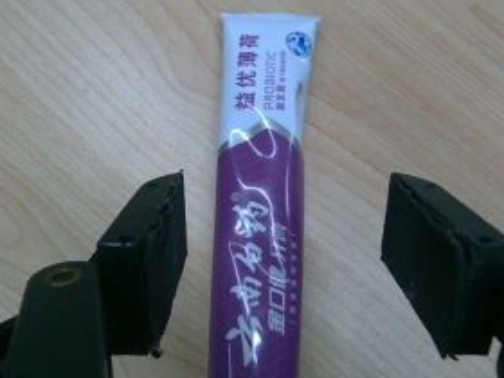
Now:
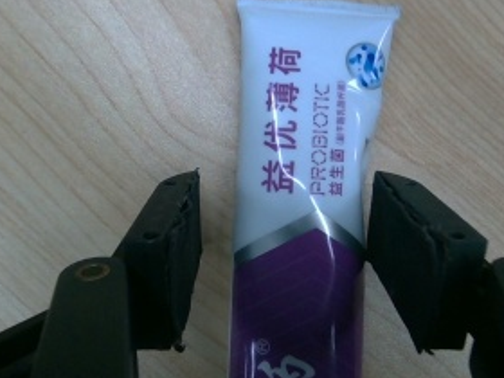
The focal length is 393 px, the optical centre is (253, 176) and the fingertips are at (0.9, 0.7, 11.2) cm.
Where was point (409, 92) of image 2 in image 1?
[332, 67]
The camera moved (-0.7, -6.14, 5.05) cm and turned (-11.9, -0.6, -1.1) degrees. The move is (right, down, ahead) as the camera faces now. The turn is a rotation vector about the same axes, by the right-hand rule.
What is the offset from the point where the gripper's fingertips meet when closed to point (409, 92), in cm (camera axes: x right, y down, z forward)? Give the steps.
Same point in image 1: (332, 67)
Lens distortion: small
Without the rotation = (332, 67) rotated by (11.9, 0.6, 1.1) degrees = (346, -26)
Parallax in y = -26 − 92 = -118 px
Pixels from centre = -26 − 176 = -202 px
Depth = (focal length × move down − pixels from centre × move ahead) ÷ parallax = (393 × (-6.14) − (-202) × 5.05) ÷ (-118) = (-2413.02 − (-1020.1)) ÷ (-118) = -1392.92 ÷ (-118) = 11.8 cm
Right of the camera = (x − centre x) × depth ÷ focal length = (409 − 253) × 11.8 ÷ 393 = 4.7 cm
Down from the camera = (y − centre y) × depth ÷ focal length = (92 − 176) × 11.8 ÷ 393 = -2.5 cm
From the fingertips = (right, down, depth) − fingertips = (4.7, -2.5, 11.8) − (0.9, 0.7, 11.2) = (3.8, -3.2, 0.6) cm
Between the fingers? no
